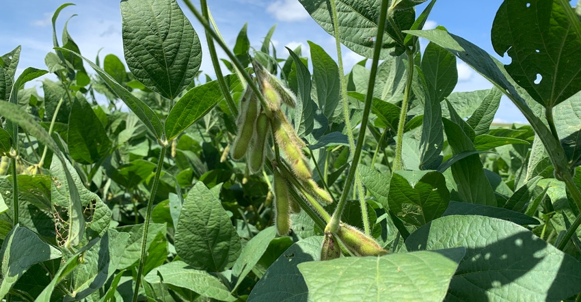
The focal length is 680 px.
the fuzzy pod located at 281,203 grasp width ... 10 millimetres.
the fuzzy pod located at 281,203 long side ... 45 millimetres.
